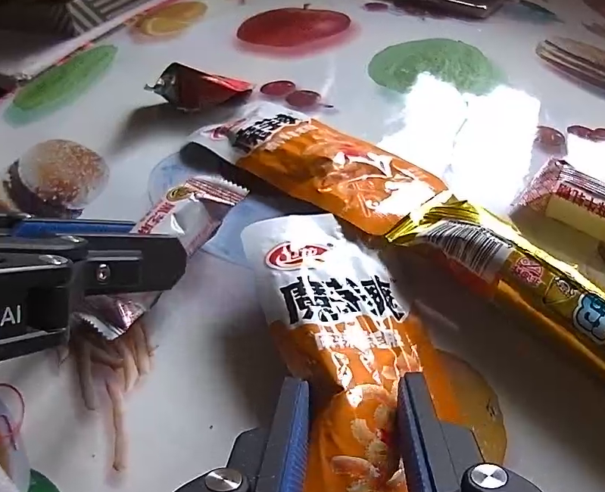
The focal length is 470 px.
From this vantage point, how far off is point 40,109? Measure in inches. 11.1 inches
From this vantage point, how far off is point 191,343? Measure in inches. 6.0 inches
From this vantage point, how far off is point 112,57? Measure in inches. 12.6 inches
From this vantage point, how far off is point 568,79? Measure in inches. 10.1 inches
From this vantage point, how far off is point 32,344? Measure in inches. 3.2 inches
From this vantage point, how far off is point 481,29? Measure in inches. 12.2 inches
